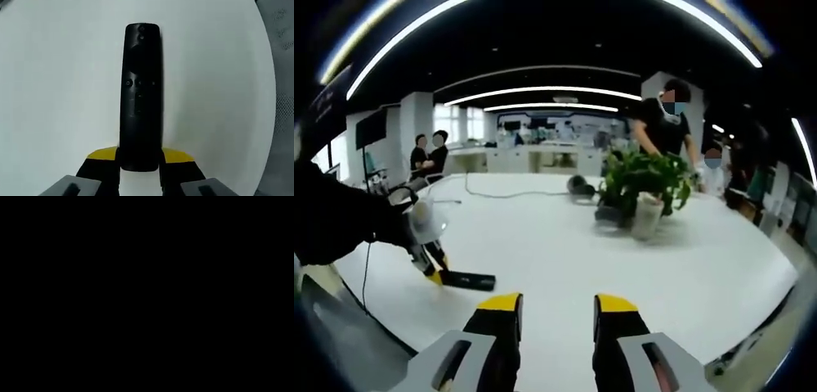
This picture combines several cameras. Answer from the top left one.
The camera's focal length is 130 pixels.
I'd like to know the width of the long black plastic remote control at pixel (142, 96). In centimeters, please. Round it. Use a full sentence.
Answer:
Side to side, the width of the long black plastic remote control at pixel (142, 96) is about 4 centimetres.
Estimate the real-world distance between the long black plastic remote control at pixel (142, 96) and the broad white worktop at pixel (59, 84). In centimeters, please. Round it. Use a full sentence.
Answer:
The real-world distance between the long black plastic remote control at pixel (142, 96) and the broad white worktop at pixel (59, 84) is approximately 11 centimetres.
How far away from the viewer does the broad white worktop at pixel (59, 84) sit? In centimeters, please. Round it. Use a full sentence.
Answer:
As far as I can tell, the broad white worktop at pixel (59, 84) is 14 centimetres from the camera.
